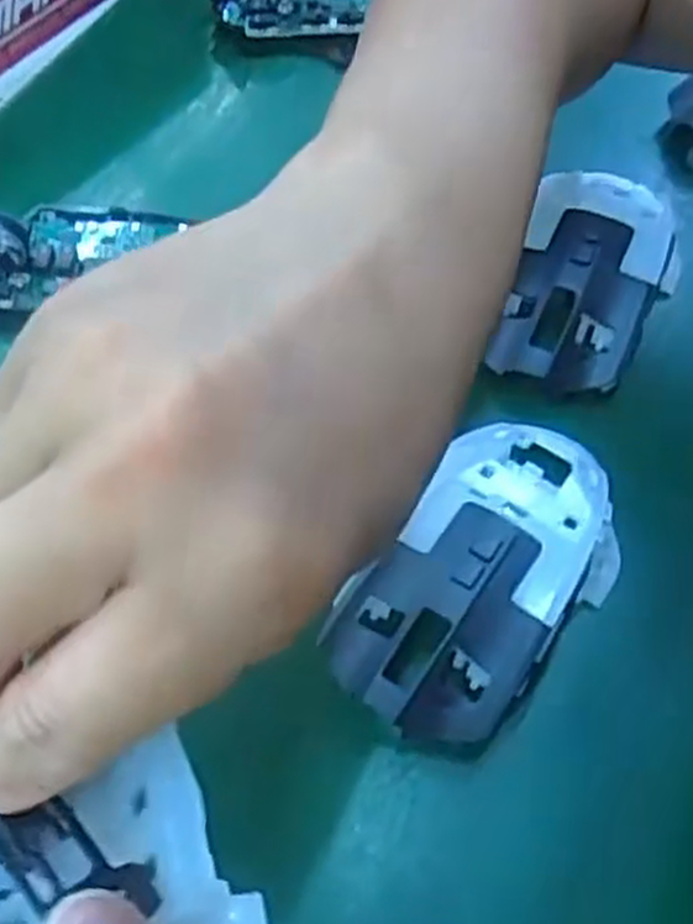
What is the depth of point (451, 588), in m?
0.265
